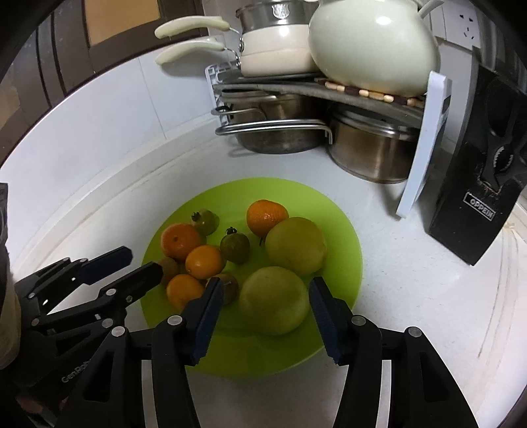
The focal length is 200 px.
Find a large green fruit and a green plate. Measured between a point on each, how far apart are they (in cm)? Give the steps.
Large green fruit: pixel (295, 244), depth ≈ 15.0 cm
Green plate: pixel (238, 353), depth ≈ 12.9 cm
Difference in the image plane ≈ 9.1 cm
Depth difference = 15.0 - 12.9 = 2.1 cm
Total distance = √(difference in the image plane² + depth difference²) = √(9.1² + 2.1²) = 9.3 cm
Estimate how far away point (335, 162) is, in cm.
29.7
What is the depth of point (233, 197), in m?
0.25
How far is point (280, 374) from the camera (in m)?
0.12
